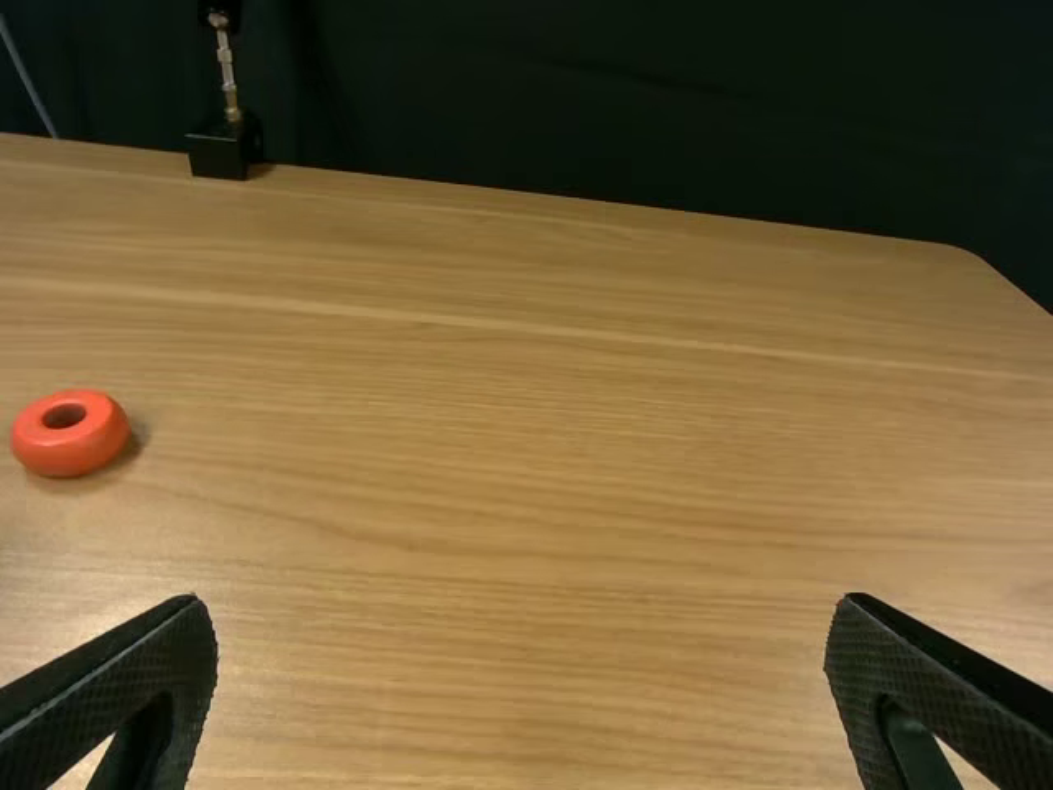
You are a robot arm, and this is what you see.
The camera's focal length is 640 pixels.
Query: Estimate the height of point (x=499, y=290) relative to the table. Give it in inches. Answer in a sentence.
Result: It's 0.0 inches up.
